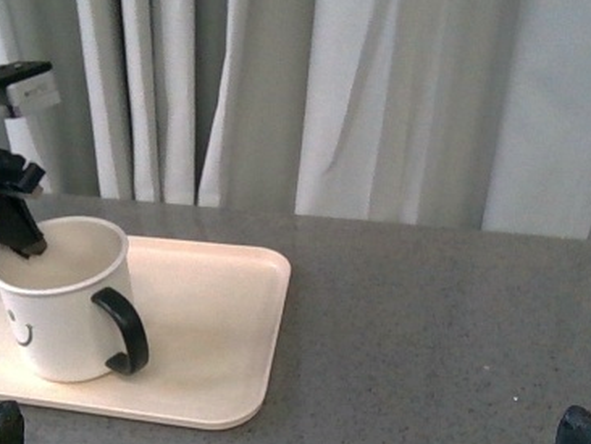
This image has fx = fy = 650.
> I want to know how far the plate seen at (207,370) is from the mug seen at (63,312). (in m)
0.115 m.
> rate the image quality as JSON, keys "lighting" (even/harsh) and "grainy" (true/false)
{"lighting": "even", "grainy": true}
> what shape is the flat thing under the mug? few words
rectangle with rounded corners
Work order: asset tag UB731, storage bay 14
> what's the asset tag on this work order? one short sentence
The asset tag is UB731.
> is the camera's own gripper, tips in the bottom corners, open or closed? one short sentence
It's open, with the tips far apart at the two bottom corners.
